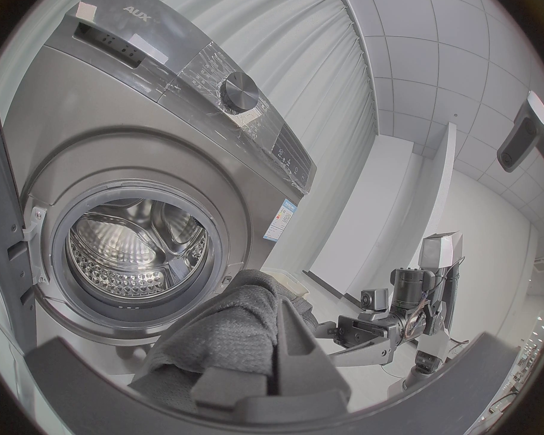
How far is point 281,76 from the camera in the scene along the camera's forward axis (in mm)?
722

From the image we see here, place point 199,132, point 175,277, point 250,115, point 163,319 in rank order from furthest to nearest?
point 175,277 > point 163,319 > point 250,115 > point 199,132

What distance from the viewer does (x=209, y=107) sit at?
168 millimetres

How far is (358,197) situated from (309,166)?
231.8cm

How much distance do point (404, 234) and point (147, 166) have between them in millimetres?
2868

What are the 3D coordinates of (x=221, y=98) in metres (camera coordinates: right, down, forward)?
(-0.067, -0.161, 0.170)

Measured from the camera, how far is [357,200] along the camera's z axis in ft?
7.487

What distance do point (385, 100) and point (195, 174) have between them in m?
2.826

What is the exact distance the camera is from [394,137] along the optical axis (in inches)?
85.67

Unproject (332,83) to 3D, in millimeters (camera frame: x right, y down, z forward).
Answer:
(535, -1155, 1023)

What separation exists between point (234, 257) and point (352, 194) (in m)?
2.481

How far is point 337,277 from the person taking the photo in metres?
2.192

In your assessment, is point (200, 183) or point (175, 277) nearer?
point (200, 183)

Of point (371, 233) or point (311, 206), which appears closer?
point (311, 206)

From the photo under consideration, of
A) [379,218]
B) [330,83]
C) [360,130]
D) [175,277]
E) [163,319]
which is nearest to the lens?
[163,319]

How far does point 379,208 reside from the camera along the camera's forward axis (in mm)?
2121

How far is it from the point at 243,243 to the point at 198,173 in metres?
0.184

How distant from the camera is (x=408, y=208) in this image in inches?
77.90

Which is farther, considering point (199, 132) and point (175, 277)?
point (175, 277)

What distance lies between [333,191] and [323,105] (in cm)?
99.9

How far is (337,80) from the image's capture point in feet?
3.439

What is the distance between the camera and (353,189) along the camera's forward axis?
7.745 feet

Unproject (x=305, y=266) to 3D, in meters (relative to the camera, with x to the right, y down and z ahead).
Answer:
(0.513, 0.757, 2.294)
